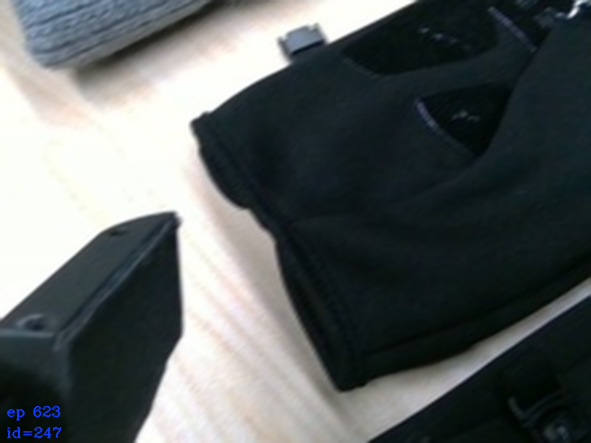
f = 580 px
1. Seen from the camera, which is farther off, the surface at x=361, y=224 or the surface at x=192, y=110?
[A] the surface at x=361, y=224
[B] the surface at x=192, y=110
[B] the surface at x=192, y=110
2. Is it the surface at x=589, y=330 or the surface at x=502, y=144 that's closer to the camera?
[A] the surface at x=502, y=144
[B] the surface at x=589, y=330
[B] the surface at x=589, y=330
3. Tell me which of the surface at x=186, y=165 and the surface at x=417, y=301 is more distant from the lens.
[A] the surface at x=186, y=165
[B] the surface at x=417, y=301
[A] the surface at x=186, y=165
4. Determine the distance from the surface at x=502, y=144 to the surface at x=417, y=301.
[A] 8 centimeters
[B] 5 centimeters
[B] 5 centimeters
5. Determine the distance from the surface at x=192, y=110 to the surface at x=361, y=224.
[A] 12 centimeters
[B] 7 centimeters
[B] 7 centimeters
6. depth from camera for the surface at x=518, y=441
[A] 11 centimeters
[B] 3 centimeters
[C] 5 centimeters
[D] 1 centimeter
[A] 11 centimeters
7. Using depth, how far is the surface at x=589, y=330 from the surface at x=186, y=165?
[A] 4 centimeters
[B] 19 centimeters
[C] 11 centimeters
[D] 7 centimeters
[C] 11 centimeters
